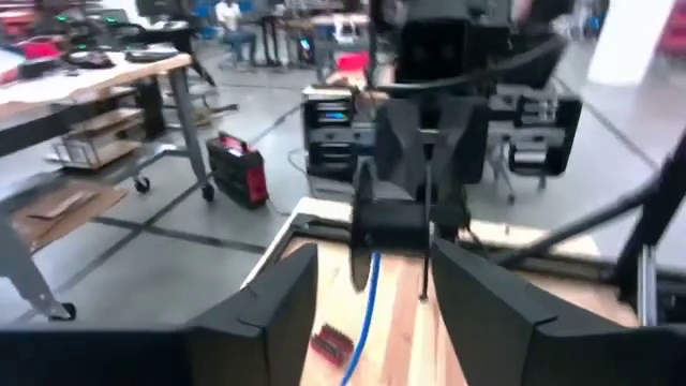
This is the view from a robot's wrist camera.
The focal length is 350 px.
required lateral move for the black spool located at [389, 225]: Right
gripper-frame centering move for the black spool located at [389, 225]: Right 1.3 cm / down 2.1 cm
